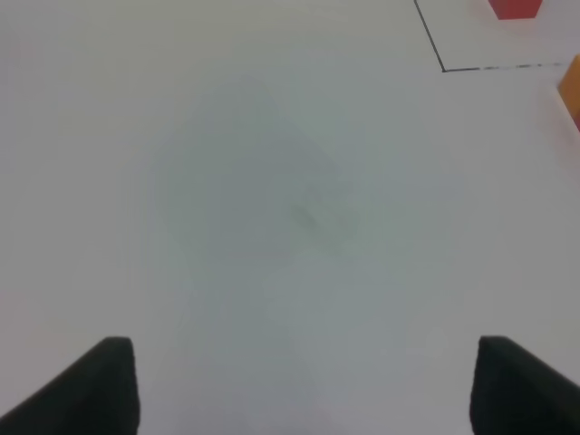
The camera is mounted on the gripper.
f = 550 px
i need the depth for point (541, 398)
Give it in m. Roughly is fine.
0.09 m

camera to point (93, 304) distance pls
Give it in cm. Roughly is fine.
31 cm

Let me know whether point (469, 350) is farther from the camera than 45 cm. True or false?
false

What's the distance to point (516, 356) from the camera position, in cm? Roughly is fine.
10 cm

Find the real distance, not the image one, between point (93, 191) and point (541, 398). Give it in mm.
316 mm

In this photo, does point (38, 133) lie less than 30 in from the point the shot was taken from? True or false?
true

